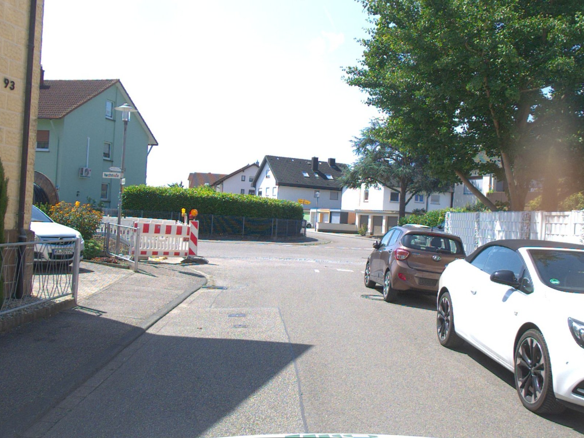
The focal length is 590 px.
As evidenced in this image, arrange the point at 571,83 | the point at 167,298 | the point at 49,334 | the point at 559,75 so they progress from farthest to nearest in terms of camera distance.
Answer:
the point at 571,83 > the point at 559,75 > the point at 167,298 > the point at 49,334

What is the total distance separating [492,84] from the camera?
1315 centimetres

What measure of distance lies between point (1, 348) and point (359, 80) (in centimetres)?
1333

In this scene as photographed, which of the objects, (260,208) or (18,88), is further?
(260,208)

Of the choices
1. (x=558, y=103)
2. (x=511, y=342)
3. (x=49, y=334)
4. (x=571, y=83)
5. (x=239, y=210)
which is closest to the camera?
(x=511, y=342)

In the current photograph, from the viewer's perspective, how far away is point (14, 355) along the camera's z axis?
232 inches

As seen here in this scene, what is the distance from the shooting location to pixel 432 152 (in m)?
16.4

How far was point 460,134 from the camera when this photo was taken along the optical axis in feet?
57.0

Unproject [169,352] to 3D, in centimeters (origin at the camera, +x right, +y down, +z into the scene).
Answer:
(-140, 144, 673)

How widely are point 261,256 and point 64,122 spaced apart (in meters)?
20.9

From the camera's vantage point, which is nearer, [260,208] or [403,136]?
[403,136]

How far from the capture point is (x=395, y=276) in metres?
11.5

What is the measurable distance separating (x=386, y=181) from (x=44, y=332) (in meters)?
57.8

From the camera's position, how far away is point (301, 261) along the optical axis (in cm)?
2023

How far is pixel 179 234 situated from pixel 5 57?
10.1 metres

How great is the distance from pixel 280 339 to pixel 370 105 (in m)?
11.5

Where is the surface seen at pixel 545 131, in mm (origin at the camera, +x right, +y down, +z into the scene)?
(7849, -2594, 18165)

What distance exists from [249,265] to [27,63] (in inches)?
402

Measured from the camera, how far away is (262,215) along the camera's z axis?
3573 cm

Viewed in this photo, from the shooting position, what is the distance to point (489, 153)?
18.5 metres

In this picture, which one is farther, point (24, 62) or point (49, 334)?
point (24, 62)

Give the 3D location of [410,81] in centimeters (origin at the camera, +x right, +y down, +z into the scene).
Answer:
(309, -340, 1528)

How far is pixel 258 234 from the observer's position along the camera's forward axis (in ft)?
116
